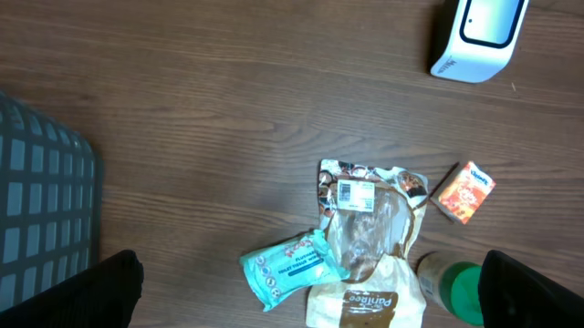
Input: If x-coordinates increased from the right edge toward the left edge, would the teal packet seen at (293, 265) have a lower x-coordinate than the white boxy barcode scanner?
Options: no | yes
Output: no
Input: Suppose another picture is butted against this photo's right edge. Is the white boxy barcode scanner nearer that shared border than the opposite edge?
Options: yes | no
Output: yes
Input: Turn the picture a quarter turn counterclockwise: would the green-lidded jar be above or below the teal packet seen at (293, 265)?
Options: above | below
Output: above
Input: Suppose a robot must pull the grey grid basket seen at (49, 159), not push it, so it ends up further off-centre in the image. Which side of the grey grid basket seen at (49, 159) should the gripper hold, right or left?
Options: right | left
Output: left
